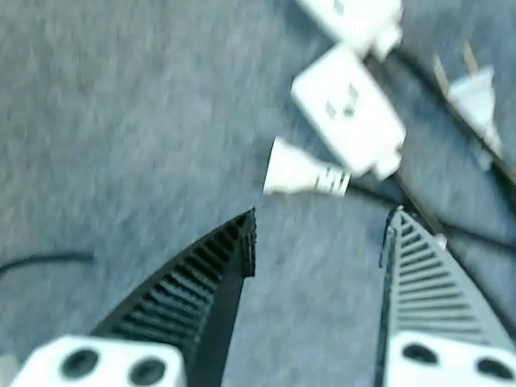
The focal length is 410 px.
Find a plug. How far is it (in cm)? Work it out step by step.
Location: (304, 176)
Edge pixels: (268, 164), (348, 182)
Span in pixels = sqrt((348 - 268)^2 + (182 - 164)^2) = 82 px
Physical span ≈ 3.8 cm
Distance = focal length * physical span / span in pixels = 410 * 3.8 / 82 = 19.0 cm
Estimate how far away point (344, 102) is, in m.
0.181
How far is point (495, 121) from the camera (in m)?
0.187
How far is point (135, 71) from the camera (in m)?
0.220
